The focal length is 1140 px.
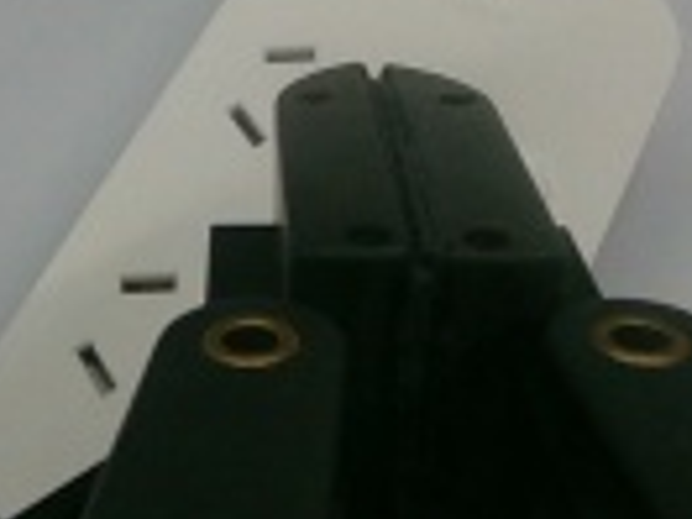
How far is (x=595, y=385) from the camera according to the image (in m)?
0.07

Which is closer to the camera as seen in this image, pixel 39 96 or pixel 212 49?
pixel 212 49

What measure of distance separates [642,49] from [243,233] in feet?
0.32

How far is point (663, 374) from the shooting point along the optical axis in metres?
0.08

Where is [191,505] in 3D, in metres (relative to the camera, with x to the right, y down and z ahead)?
(-0.009, 0.014, 0.063)

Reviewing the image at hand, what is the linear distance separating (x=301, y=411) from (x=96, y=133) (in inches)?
5.62

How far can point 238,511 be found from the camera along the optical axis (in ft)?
0.21

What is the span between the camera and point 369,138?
0.10m

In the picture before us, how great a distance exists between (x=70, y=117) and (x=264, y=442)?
14.9 cm

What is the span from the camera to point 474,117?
11.4 cm

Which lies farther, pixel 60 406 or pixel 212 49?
pixel 212 49

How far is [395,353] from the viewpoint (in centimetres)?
8.7

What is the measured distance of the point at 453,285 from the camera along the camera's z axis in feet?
0.28

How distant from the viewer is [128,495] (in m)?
0.06

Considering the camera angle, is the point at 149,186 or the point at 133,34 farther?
the point at 133,34

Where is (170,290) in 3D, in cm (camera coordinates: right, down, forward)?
(-2.5, 0.4, 15.9)

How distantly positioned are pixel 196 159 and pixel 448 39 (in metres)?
0.04
